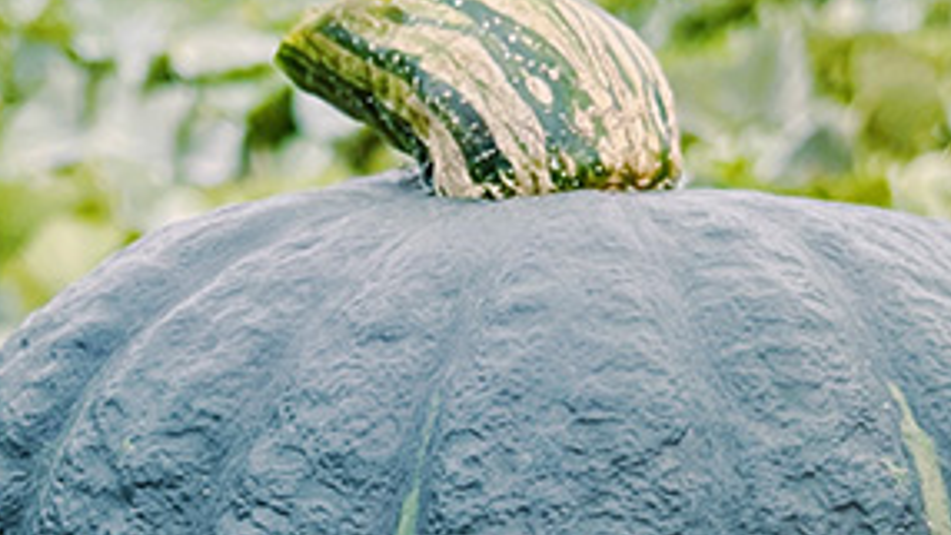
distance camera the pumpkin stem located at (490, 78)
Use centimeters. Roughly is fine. 39
